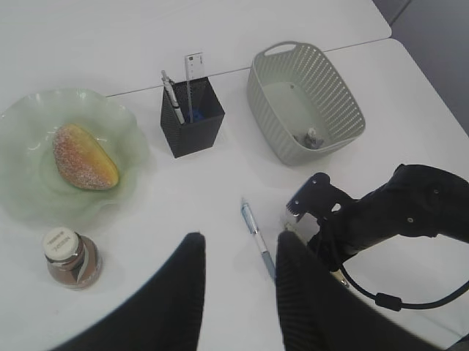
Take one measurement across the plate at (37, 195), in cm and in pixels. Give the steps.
True size ≈ 21.3 cm
Endpoints: (74, 88), (74, 224)
Size in the image = 224 − 88 = 136 px
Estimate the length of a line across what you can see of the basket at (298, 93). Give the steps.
True size ≈ 17.8 cm
Endpoints: (257, 122), (341, 78)
Size in the image = √((341 − 257)² + (122 − 78)²) = 95 px
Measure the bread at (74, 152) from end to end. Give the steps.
True size ≈ 11.0 cm
Endpoints: (57, 130), (104, 190)
Size in the image = √((104 − 57)² + (190 − 130)²) = 76 px
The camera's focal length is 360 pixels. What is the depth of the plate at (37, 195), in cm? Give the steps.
Depth = focal length × true size / size in the image = 360 × 21.3 / 136 = 56.4 cm
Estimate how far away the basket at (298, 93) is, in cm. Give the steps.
Depth = focal length × true size / size in the image = 360 × 17.8 / 95 = 67.5 cm
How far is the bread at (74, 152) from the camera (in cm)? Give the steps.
Depth = focal length × true size / size in the image = 360 × 11.0 / 76 = 52.1 cm
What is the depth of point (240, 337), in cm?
52.0
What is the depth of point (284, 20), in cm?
83.7
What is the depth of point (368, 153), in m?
0.725
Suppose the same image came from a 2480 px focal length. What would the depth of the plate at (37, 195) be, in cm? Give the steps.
Depth = focal length × true size / size in the image = 2480 × 21.3 / 136 = 388.4 cm
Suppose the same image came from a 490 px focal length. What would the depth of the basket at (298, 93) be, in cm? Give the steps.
Depth = focal length × true size / size in the image = 490 × 17.8 / 95 = 91.8 cm
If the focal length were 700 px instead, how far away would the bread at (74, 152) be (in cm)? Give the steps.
Depth = focal length × true size / size in the image = 700 × 11.0 / 76 = 101.3 cm
